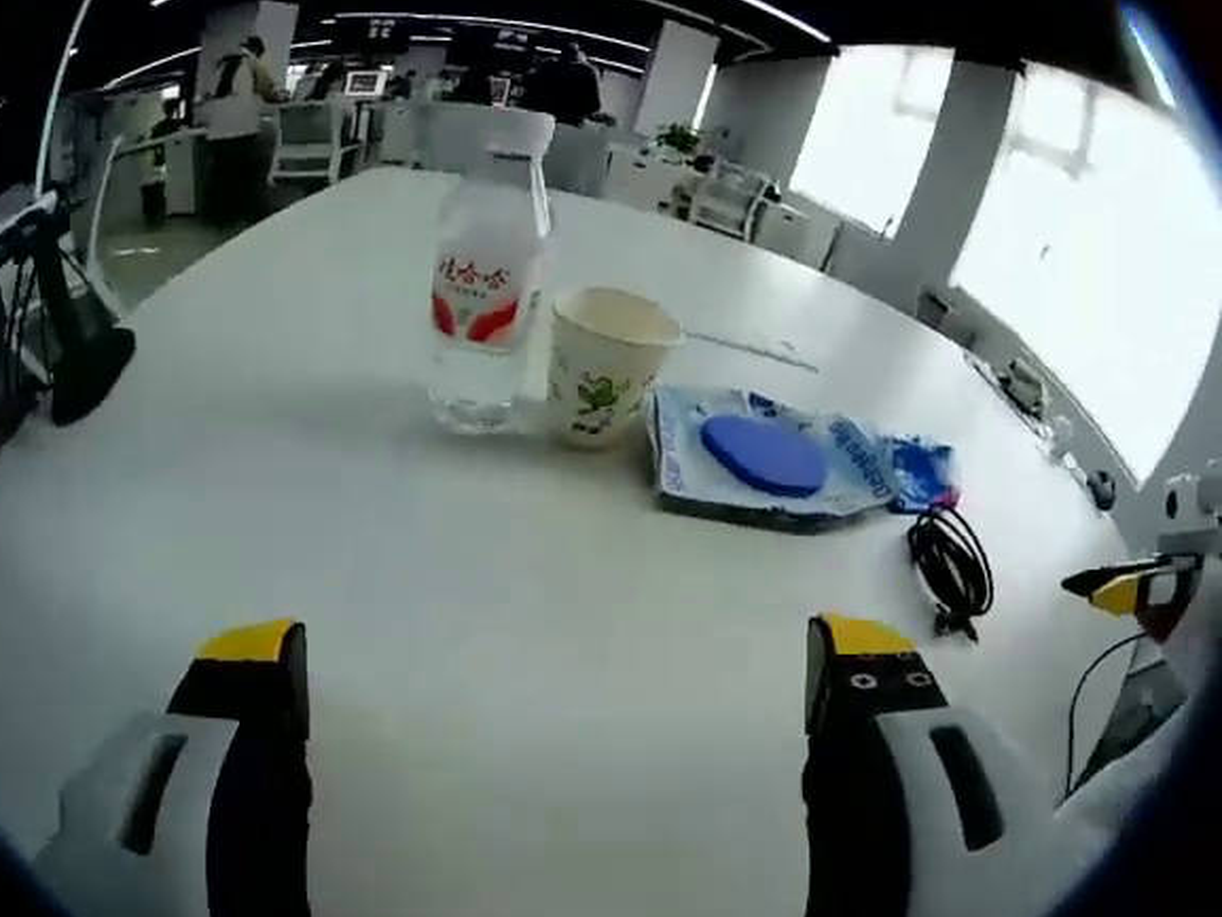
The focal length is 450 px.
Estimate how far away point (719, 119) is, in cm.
455.2
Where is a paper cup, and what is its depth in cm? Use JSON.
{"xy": [636, 344], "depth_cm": 21.4}
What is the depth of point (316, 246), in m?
0.432
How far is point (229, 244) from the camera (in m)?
0.409
